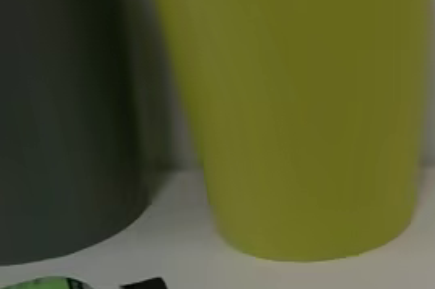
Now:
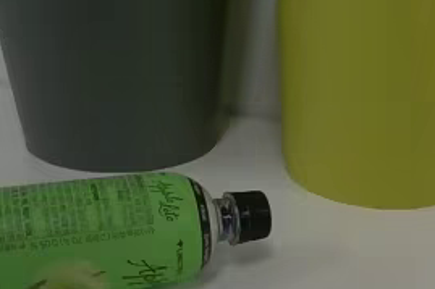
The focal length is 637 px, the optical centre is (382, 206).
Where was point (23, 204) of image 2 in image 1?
out of view
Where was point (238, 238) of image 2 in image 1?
out of view
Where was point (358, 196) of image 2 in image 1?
[291, 250]
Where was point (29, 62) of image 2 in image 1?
out of view
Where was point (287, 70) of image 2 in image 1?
[193, 125]
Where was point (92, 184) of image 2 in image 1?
out of view
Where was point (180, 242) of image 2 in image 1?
out of view
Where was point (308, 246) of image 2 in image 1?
out of view
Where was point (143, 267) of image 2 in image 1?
out of view
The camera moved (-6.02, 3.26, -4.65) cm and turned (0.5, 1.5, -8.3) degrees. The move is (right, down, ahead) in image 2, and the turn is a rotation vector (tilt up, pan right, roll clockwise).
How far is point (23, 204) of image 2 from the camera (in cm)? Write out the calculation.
Same point in image 1: out of view, so can't triangulate
Depth ≈ 31.0 cm
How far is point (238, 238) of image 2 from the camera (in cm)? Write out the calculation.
Same point in image 1: out of view, so can't triangulate
Depth ≈ 37.5 cm
